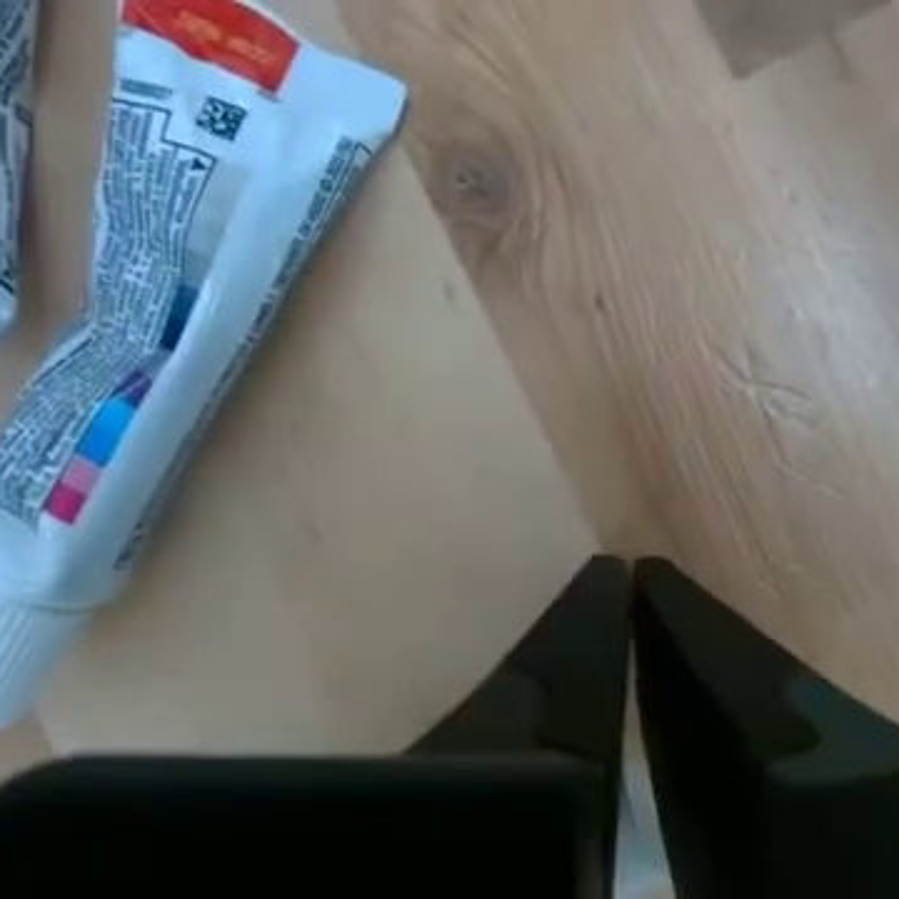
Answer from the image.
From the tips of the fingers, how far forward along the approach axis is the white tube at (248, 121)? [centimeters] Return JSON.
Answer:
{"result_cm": 0.7}
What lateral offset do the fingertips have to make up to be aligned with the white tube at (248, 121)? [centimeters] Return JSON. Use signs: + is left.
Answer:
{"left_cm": 4.6}
